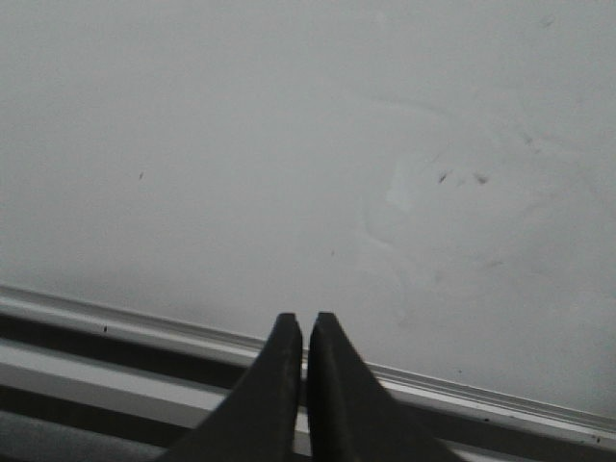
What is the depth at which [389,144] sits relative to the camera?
0.762ft

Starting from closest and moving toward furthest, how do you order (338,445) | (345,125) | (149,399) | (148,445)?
(338,445), (345,125), (149,399), (148,445)

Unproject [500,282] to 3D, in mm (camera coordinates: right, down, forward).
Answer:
(101, 37, 251)

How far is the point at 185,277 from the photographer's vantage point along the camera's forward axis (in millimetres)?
272

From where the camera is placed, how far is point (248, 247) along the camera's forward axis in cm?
26.1

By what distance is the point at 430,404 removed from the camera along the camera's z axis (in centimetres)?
28.0

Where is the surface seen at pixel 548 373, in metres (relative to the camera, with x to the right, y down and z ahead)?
(0.134, 0.090, 0.268)

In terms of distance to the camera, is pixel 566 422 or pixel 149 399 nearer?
pixel 566 422

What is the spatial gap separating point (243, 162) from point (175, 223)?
0.053 meters

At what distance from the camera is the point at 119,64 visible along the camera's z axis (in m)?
0.232

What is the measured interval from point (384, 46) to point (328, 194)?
0.249ft

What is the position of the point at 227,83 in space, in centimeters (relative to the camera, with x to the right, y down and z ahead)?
(-3.9, -6.2, 23.0)

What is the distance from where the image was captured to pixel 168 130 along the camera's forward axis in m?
0.241

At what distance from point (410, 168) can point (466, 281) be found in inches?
2.74

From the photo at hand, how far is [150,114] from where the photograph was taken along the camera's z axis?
9.42 inches

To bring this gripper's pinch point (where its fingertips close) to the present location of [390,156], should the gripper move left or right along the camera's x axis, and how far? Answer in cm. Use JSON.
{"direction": "right", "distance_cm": 4.1}

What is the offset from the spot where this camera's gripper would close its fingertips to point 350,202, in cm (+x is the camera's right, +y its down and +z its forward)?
(2.2, -3.8, 12.9)

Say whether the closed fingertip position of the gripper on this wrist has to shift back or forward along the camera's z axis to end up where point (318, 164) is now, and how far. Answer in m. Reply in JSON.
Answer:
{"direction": "forward", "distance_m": 0.123}

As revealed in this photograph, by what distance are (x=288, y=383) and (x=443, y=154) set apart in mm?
175

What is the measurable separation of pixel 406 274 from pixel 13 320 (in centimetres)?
23.7

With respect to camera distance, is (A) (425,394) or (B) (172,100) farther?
(A) (425,394)

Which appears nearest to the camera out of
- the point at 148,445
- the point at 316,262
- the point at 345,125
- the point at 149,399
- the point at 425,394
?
the point at 345,125

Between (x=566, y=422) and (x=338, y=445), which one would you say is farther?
(x=566, y=422)

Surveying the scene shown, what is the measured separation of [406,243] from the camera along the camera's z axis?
25.0cm

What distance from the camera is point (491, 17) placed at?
209 millimetres

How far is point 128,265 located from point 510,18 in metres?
0.231

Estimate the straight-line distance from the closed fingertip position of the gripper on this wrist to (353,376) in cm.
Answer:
3.4
